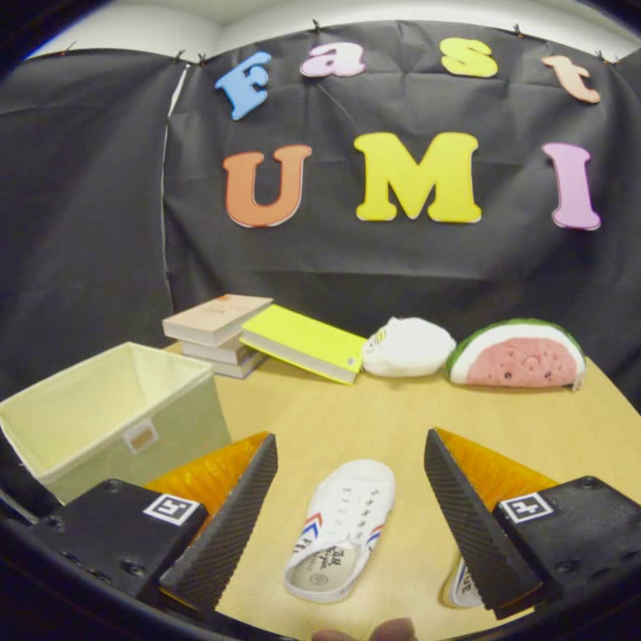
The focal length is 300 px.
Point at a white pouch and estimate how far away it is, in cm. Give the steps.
Position in the image: (408, 346)
Edge pixels: (362, 346), (454, 349)
Size in the image = √((454 − 362)² + (349 − 346)²) = 92 px
True size ≈ 19.4 cm
Depth = focal length × true size / size in the image = 300 × 19.4 / 92 = 63.3 cm
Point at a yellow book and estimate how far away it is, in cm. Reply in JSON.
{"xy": [305, 341], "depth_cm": 62.7}
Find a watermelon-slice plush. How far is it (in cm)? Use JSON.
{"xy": [518, 354], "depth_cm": 51.9}
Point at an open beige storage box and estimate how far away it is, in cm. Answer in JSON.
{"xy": [118, 416], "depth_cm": 34.1}
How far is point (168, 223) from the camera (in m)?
0.98
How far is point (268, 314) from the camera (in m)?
0.68
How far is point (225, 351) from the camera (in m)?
0.58
